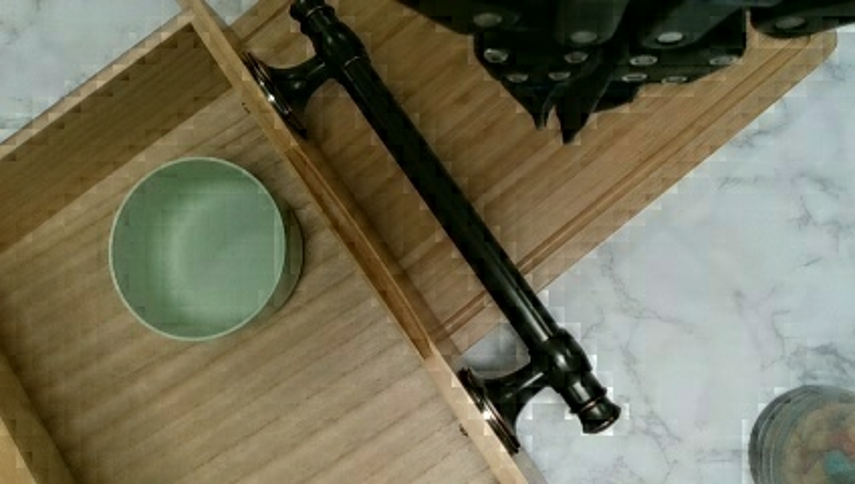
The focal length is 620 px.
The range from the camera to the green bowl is 42 cm.
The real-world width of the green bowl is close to 11 cm.
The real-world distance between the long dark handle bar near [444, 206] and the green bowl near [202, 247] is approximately 18 cm.
